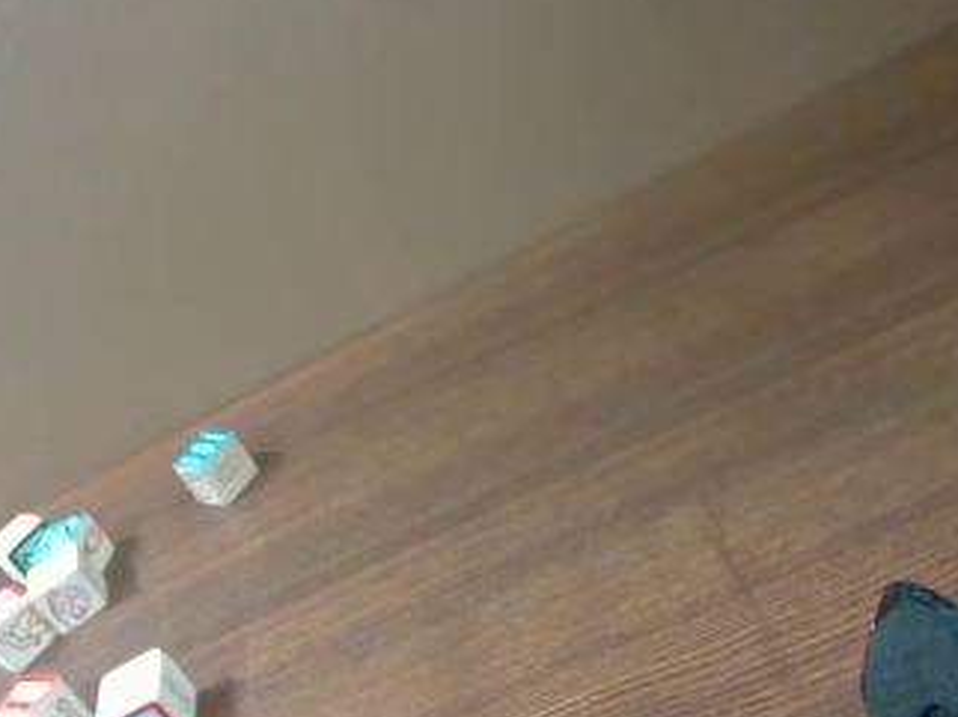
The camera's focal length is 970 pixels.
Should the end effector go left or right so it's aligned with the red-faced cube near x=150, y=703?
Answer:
left
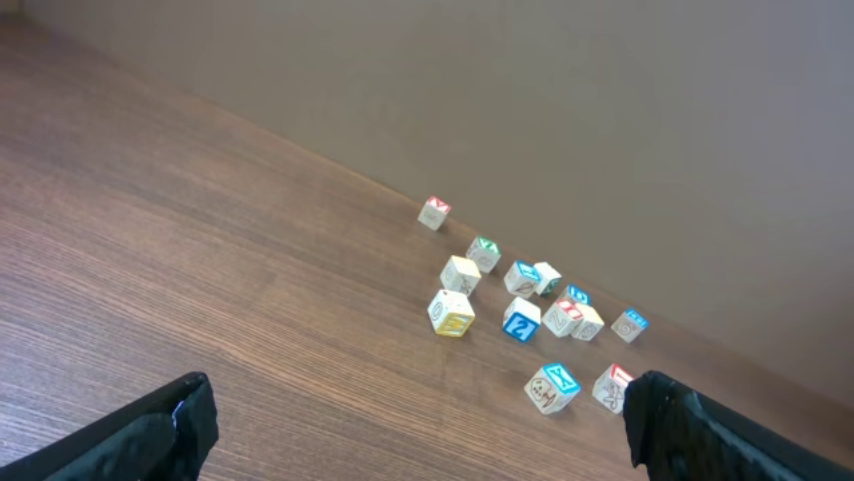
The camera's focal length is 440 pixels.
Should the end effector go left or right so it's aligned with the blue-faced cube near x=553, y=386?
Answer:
right
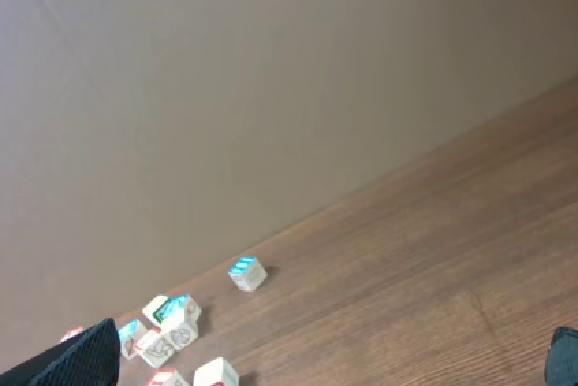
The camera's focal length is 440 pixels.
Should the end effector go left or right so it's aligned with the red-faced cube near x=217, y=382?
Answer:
left
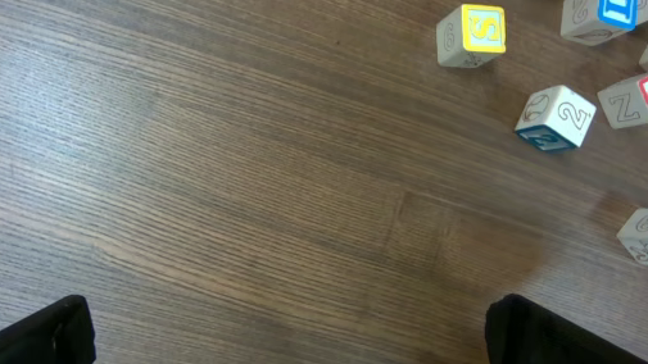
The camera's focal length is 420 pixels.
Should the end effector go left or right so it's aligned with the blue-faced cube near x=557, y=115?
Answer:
right
